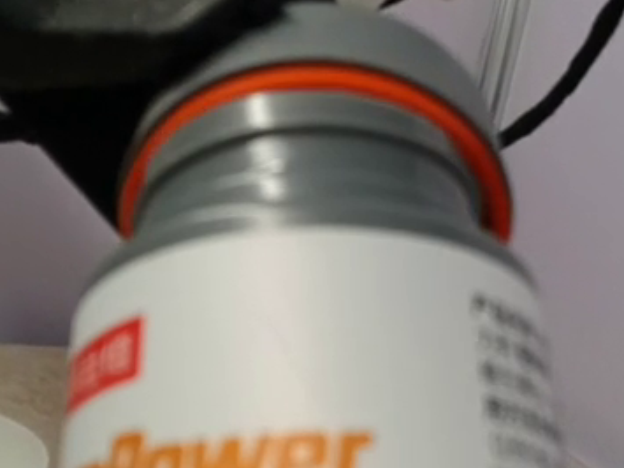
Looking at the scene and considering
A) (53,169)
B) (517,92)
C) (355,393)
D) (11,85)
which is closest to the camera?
(355,393)

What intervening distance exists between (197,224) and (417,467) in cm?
2.9

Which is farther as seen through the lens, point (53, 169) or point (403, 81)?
point (53, 169)

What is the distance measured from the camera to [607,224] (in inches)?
34.28

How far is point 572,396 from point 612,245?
0.525 ft

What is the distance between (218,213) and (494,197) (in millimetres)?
40

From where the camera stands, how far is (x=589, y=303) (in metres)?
0.88

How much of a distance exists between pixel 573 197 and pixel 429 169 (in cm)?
86.2

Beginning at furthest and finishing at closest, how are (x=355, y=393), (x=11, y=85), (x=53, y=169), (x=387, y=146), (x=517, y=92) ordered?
(x=517, y=92) > (x=53, y=169) > (x=11, y=85) > (x=387, y=146) > (x=355, y=393)

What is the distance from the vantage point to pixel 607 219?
87.1 centimetres

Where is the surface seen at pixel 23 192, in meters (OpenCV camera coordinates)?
(-0.274, -0.039, 0.829)

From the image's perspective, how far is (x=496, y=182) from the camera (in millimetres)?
105

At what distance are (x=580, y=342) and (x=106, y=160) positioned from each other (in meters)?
0.79

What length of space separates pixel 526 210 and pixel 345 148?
91.9 cm

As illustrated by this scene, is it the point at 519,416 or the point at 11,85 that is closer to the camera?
the point at 519,416

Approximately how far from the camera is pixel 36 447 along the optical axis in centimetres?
49.8

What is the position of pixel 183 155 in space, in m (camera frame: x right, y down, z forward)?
(-0.013, -0.008, 0.092)

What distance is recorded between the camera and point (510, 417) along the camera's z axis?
2.97 inches

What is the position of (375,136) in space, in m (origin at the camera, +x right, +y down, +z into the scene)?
(0.006, -0.010, 0.090)

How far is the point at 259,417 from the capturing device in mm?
68

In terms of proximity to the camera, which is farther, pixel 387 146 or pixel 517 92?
pixel 517 92

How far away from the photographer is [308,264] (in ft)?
0.24

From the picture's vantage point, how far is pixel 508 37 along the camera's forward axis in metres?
1.02
